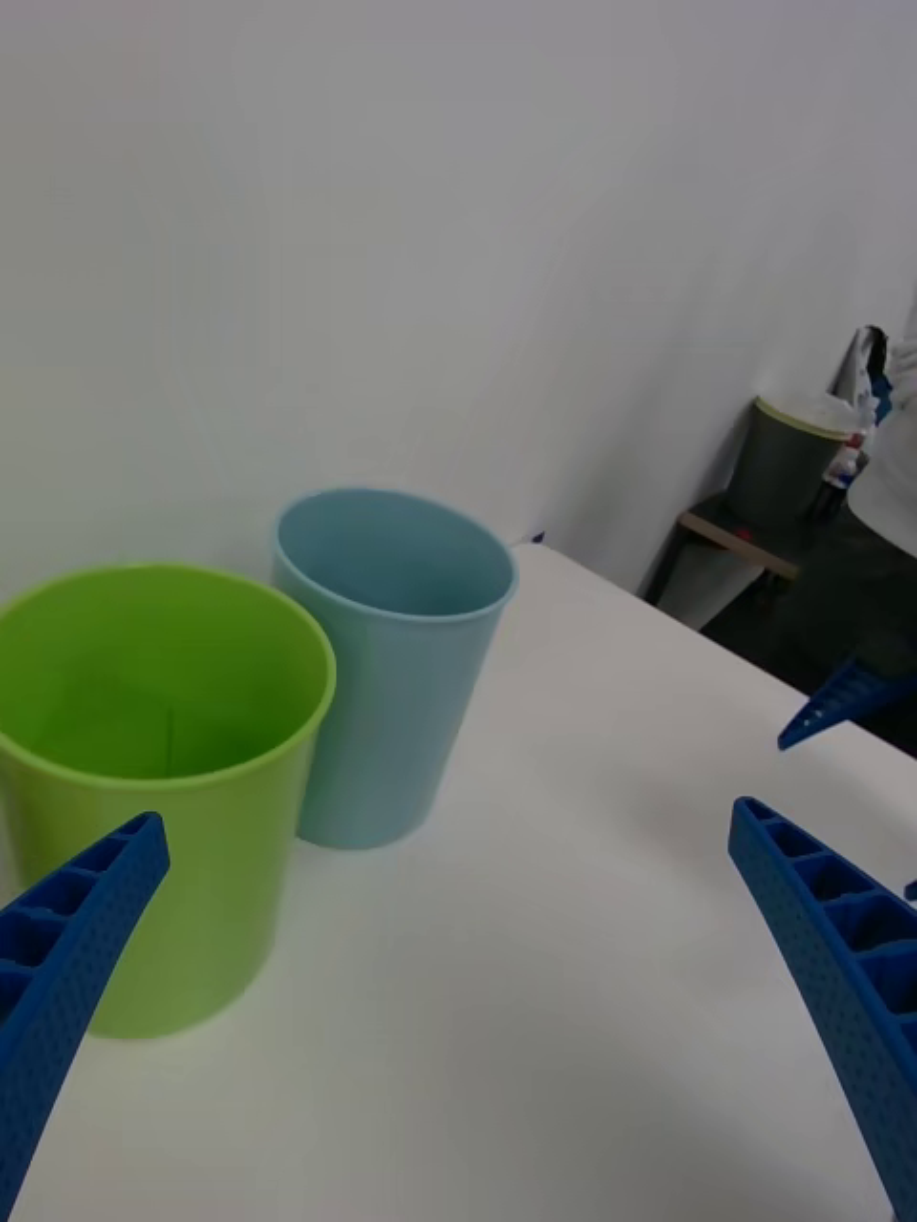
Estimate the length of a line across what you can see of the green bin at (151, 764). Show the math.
Physical size ~ 26.7 cm
Edges: (168, 566), (168, 1033)
Apparent size = 1033 - 566 = 467 px
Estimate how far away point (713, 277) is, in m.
1.067
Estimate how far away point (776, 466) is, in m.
1.543
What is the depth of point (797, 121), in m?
1.021
